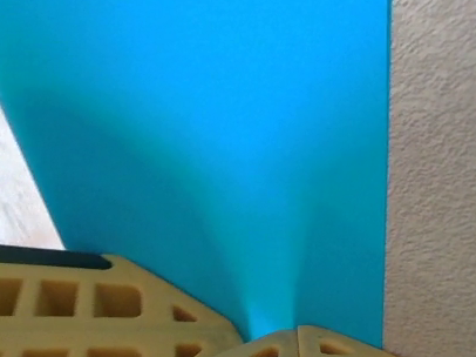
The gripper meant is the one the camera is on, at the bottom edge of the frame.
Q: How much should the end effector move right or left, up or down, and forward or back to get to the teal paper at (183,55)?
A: Left 0.022 metres, up 0.056 metres, forward 0.014 metres
